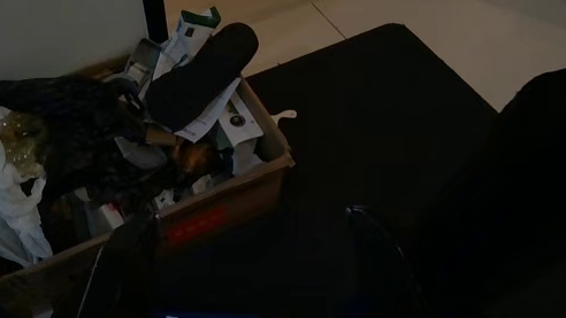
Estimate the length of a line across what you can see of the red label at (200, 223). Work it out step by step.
Actual span ≈ 9.1 cm
Endpoints: (168, 239), (226, 212)
Span in pixels = √((226 − 168)² + (239 − 212)²) = 64 px
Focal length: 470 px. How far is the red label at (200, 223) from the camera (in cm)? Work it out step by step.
Distance = focal length × actual span / span in pixels = 470 × 9.1 / 64 = 66.8 cm
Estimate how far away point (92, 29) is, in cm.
69.0
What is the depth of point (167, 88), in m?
0.710
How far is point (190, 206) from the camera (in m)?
0.593
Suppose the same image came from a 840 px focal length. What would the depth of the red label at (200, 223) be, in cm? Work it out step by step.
Distance = focal length × actual span / span in pixels = 840 × 9.1 / 64 = 119.4 cm
